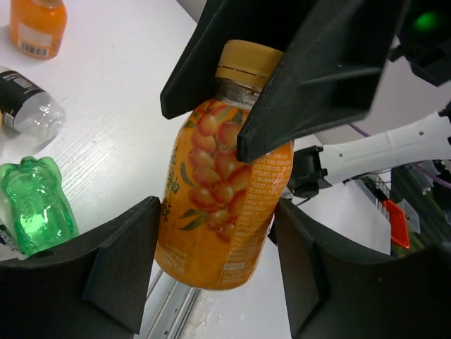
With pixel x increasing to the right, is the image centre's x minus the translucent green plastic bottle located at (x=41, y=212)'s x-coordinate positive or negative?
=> positive
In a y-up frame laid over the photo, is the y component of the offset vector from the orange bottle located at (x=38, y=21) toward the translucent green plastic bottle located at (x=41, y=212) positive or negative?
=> negative
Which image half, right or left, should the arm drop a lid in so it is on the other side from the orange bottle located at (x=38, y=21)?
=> right
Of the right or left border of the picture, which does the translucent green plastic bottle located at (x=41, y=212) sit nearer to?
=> left
